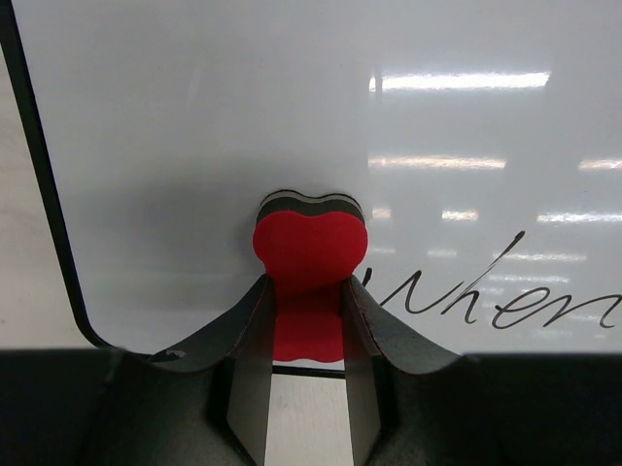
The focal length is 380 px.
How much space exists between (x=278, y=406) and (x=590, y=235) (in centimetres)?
17.4

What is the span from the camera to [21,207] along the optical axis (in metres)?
0.202

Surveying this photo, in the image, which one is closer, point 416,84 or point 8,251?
point 416,84

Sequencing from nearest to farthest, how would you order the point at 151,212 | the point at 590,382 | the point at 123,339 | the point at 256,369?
1. the point at 590,382
2. the point at 256,369
3. the point at 151,212
4. the point at 123,339

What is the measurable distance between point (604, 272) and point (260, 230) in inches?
5.93

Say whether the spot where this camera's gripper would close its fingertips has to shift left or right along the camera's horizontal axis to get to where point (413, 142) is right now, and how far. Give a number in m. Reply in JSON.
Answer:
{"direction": "right", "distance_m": 0.039}

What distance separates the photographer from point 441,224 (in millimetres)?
156

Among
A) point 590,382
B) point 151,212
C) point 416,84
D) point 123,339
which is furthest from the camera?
point 123,339

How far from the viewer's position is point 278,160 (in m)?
0.148

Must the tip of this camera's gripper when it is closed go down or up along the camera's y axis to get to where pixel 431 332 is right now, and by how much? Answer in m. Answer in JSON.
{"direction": "down", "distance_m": 0.028}

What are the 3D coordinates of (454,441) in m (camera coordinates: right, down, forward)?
(0.015, 0.021, 0.040)

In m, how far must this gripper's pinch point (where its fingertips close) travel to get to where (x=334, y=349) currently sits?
0.030

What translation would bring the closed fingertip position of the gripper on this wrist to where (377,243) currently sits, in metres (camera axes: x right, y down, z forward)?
(0.029, -0.015, 0.013)

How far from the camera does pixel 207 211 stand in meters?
0.160

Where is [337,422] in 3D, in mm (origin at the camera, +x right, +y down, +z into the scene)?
(14, 105, 216)

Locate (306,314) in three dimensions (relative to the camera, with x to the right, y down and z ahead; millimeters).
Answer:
(-2, 28, 141)

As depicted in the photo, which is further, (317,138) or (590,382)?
(317,138)

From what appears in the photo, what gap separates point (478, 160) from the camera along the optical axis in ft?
0.472

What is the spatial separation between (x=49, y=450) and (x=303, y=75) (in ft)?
0.418

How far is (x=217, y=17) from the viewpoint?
0.127 m

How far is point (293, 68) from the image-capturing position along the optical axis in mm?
132

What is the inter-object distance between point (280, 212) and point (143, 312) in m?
0.105

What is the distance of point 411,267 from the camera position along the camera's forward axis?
0.167 meters

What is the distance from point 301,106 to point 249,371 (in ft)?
0.311

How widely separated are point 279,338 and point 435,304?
0.247 feet

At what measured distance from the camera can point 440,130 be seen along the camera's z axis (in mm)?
139

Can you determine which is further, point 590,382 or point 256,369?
point 256,369
